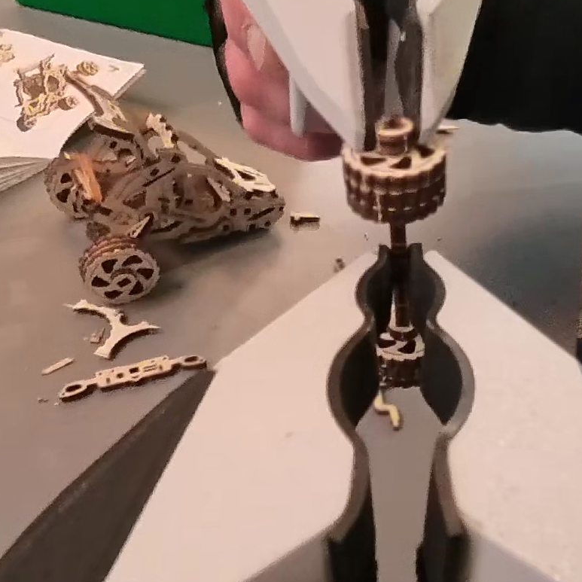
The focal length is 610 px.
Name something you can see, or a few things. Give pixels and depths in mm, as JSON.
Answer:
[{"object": "small gear", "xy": [401, 354], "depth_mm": 139}, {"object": "large toothed wheel", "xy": [393, 180], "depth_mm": 116}, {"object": "thin wooden axle", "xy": [398, 241], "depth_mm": 128}, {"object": "partly built wooden buggy", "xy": [159, 194], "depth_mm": 304}]

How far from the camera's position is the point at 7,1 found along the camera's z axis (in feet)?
1.95

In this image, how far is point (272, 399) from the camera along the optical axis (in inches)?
3.56

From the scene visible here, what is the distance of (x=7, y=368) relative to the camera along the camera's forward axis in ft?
0.91

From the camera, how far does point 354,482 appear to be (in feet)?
0.24
